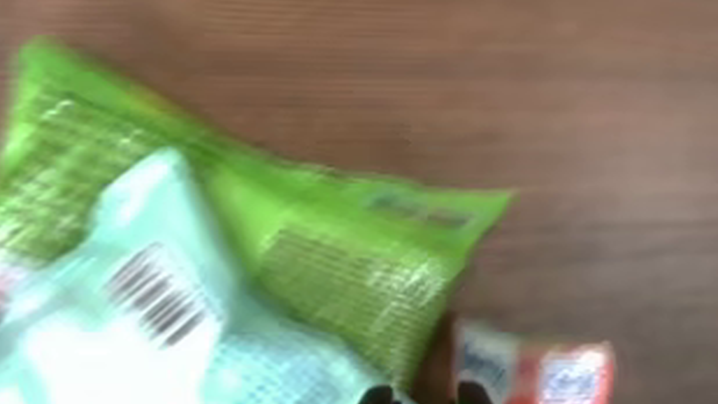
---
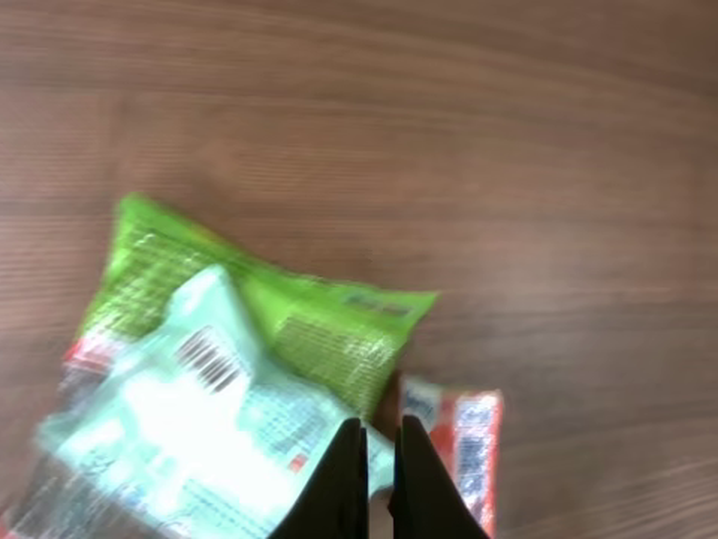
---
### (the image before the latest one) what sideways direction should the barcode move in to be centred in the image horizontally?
right

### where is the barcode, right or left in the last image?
left

